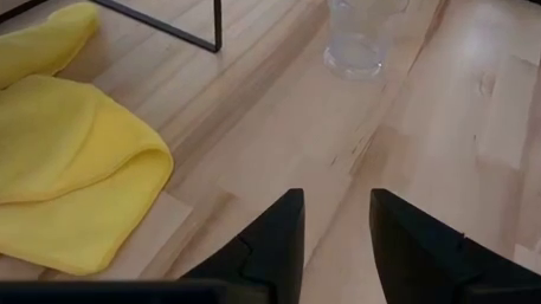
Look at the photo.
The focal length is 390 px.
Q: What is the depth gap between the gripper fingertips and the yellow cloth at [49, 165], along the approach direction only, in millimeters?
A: Looks like 148 millimeters.
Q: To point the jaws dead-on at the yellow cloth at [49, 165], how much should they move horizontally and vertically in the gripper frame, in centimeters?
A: Move the gripper 19.0 centimeters left and 4.9 centimeters down.
